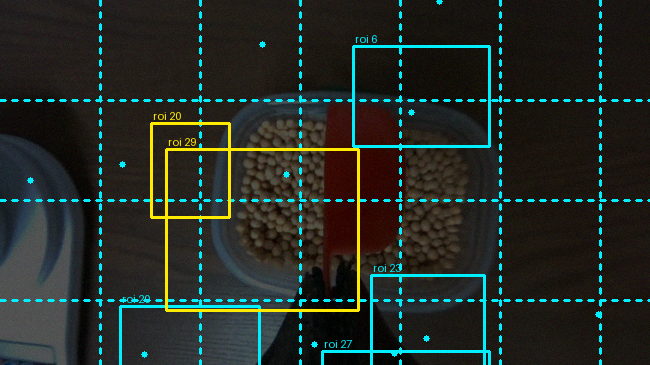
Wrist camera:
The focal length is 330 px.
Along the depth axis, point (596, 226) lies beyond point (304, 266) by 4.1 cm.
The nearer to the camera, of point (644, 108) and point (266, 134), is point (266, 134).
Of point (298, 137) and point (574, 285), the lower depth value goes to point (298, 137).
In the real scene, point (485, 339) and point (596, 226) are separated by 11.7 cm, point to point.
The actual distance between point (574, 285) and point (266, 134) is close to 24.8 cm.
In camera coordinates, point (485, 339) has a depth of 24.7 cm.
